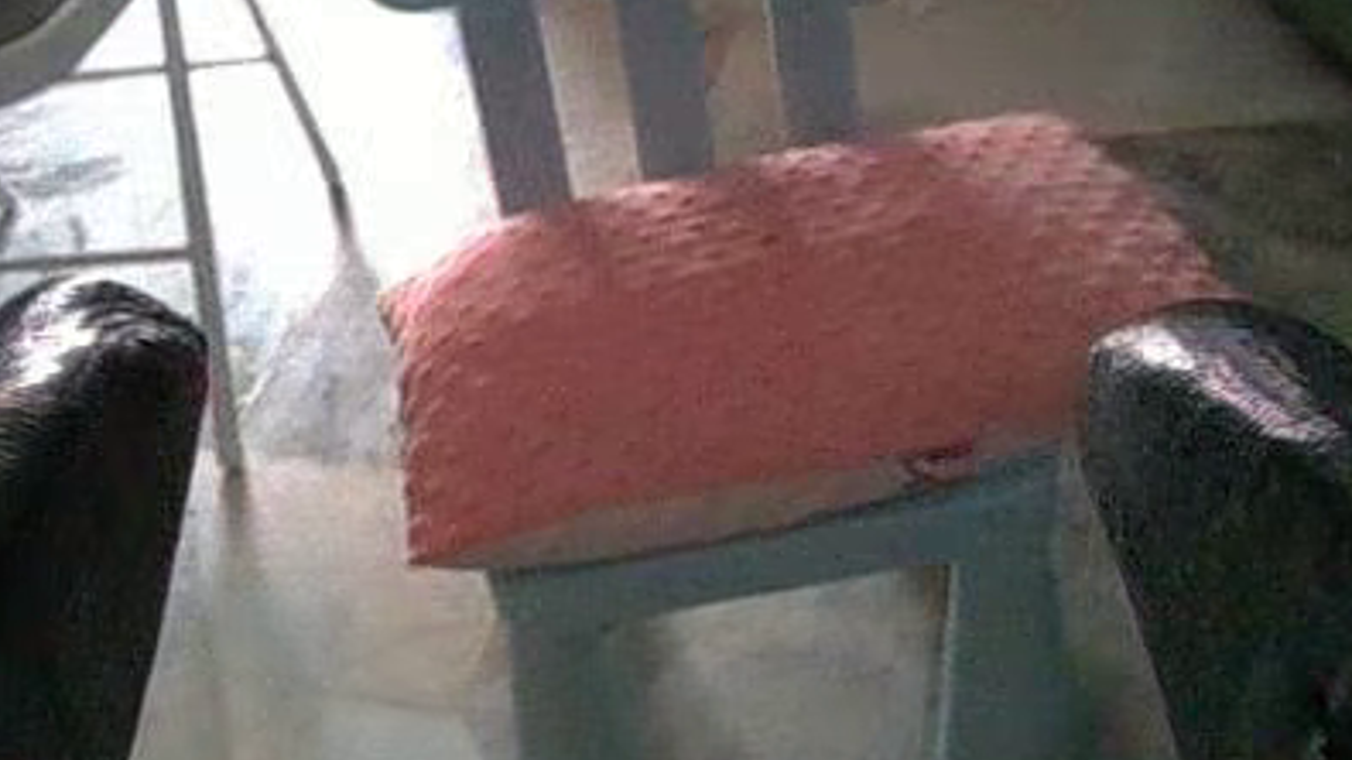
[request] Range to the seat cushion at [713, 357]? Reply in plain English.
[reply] The z-distance from the camera to the seat cushion at [713, 357] is 653 millimetres.
